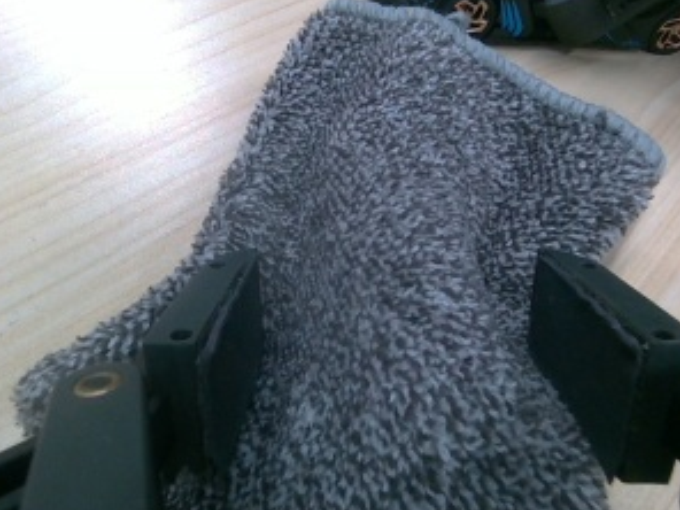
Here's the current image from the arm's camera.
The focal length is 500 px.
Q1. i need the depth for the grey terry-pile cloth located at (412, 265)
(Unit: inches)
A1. 3.8 inches

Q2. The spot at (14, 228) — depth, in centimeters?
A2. 12.9 centimeters

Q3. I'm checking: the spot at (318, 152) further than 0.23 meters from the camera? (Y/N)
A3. N

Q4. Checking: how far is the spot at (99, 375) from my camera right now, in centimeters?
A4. 6.5 centimeters

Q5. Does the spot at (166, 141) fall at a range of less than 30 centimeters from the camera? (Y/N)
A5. Y

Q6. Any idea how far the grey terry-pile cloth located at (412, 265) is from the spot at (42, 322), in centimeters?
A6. 8.6 centimeters

